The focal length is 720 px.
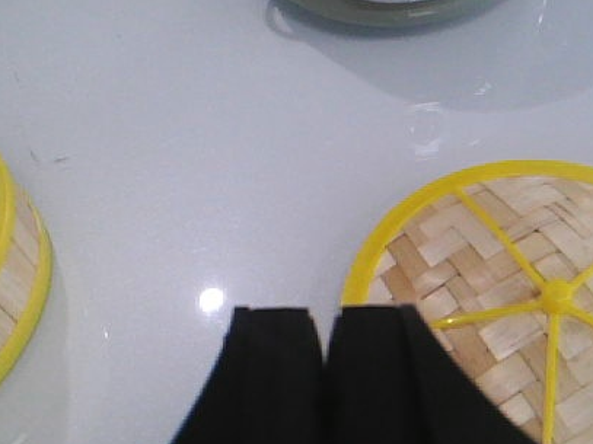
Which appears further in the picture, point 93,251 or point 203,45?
point 203,45

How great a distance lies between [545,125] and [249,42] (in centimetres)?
23.8

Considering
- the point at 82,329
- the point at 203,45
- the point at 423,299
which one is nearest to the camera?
the point at 423,299

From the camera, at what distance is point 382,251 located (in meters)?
0.413

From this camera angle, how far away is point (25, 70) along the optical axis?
582 millimetres

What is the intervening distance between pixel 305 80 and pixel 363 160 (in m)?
0.092

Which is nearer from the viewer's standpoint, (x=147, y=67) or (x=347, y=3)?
(x=347, y=3)

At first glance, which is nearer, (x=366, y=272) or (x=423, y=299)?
(x=423, y=299)

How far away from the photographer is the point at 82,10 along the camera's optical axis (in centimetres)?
61.9

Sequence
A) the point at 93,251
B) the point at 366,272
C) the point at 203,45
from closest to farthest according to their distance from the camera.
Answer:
the point at 366,272 < the point at 93,251 < the point at 203,45

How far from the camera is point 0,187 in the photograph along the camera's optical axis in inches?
16.61

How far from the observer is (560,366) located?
0.345 m

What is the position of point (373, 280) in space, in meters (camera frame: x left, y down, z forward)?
(-0.043, 0.032, 0.402)

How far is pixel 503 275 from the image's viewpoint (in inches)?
14.78

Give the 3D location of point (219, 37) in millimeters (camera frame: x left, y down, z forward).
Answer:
(63, -150, 575)

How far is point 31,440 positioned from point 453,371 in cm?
35.6

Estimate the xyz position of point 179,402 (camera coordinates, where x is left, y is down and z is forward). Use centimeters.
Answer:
(6.3, 9.7, 40.1)

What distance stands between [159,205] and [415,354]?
395mm

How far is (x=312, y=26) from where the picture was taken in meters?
0.569

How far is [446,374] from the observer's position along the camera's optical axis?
98mm

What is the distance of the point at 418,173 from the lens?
46.9 centimetres

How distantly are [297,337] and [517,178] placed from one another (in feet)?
1.145

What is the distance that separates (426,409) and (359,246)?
353 mm
